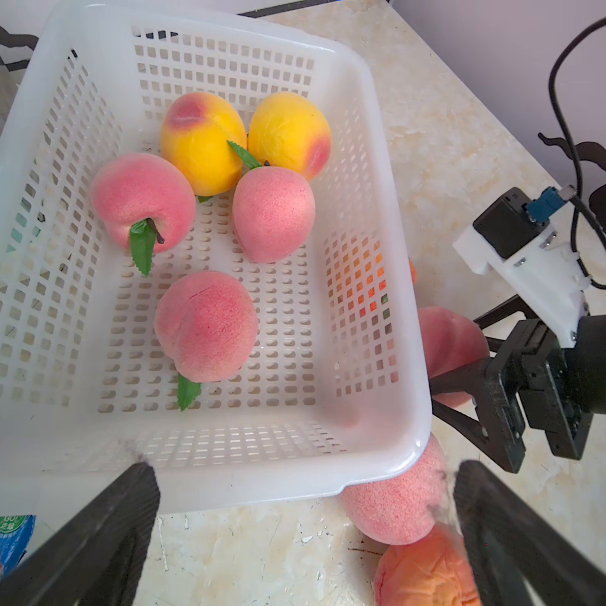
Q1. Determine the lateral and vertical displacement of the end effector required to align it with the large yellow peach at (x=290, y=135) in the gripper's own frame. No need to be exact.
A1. Left by 1 cm, then up by 7 cm

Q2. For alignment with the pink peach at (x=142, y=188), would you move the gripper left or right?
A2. Left

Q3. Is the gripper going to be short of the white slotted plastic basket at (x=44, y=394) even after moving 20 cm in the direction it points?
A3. No

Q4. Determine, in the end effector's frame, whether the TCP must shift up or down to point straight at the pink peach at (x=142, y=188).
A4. Up

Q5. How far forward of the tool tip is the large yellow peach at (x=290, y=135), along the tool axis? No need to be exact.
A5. 26 cm

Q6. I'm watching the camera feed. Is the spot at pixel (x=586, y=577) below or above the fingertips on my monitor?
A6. Below

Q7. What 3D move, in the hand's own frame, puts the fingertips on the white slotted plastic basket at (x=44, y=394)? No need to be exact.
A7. Left by 16 cm, then down by 6 cm, then forward by 10 cm

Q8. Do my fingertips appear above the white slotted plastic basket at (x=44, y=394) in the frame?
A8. No

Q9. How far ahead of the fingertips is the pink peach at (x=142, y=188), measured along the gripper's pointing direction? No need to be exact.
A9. 19 cm

